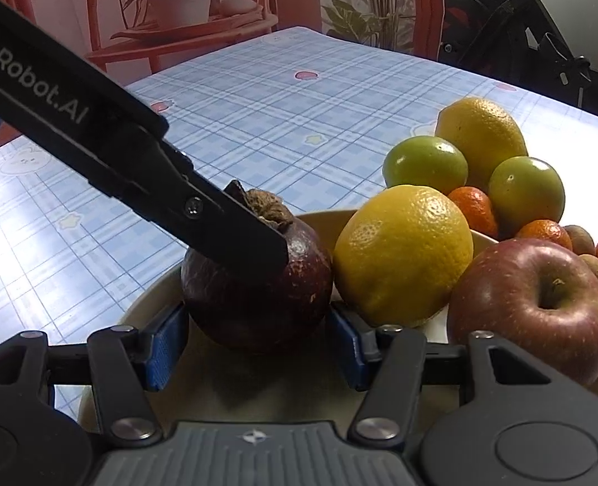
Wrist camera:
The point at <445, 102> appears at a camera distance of 353 mm.
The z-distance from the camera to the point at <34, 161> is 318 mm.
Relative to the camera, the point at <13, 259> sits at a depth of 222 mm.
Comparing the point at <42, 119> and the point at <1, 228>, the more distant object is the point at <1, 228>.
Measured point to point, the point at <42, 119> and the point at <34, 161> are 320 mm apart.
